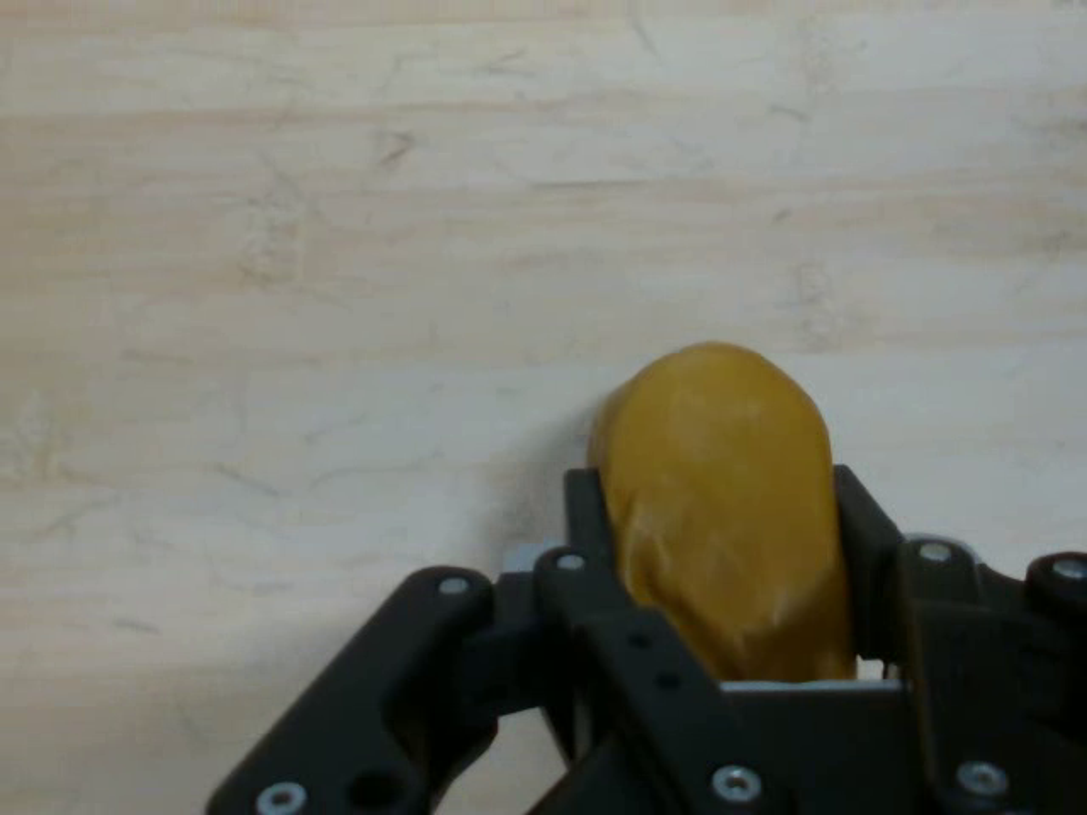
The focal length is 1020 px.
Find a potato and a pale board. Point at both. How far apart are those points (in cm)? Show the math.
Potato: at (731, 493), depth ~ 17.1 cm
Pale board: at (342, 255), depth ~ 22.9 cm
Offset across the image ~ 9.0 cm
Depth offset = 22.9 - 17.1 = 5.8 cm
Total distance = sqrt(offset across the image**2 + depth offset**2) = sqrt(9.0**2 + 5.8**2) = 10.7 cm
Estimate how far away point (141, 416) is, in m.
0.216
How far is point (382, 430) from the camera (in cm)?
21.7
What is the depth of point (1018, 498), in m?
0.219
